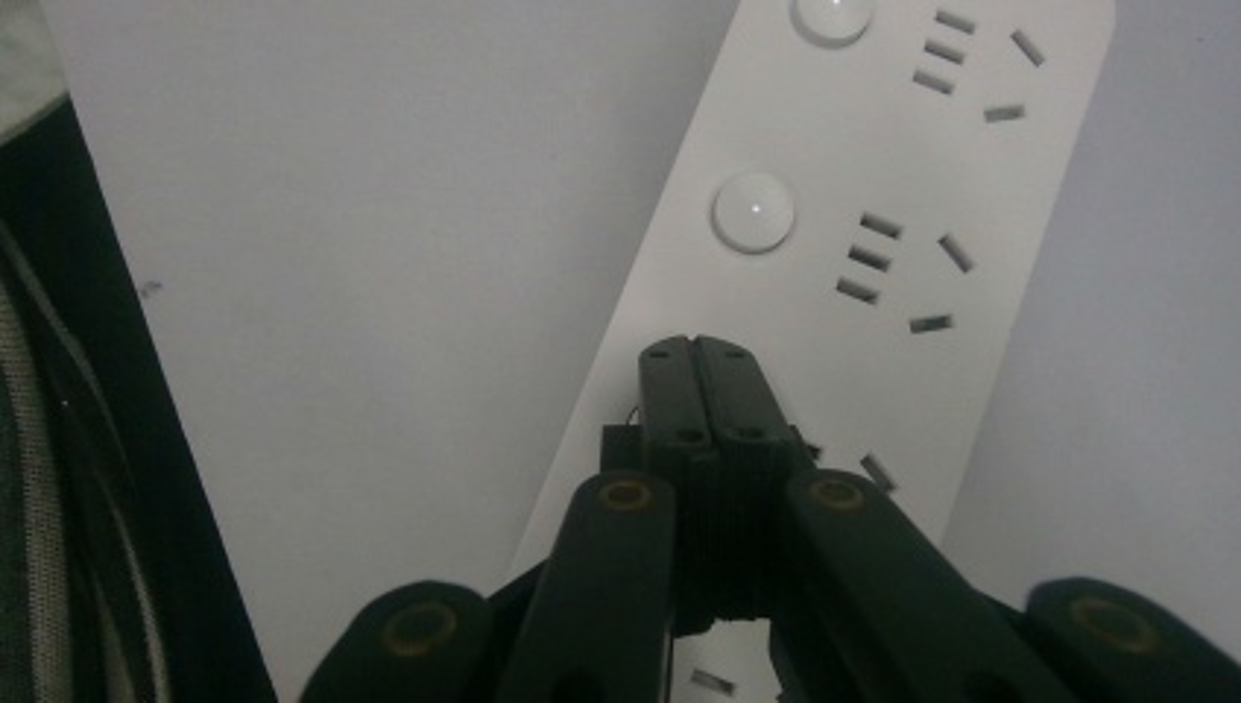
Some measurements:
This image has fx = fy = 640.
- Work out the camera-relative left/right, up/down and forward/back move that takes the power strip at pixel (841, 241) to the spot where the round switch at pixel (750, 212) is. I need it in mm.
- Left 16 mm, then up 5 mm, then back 1 mm
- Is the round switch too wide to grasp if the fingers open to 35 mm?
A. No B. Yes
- A. No
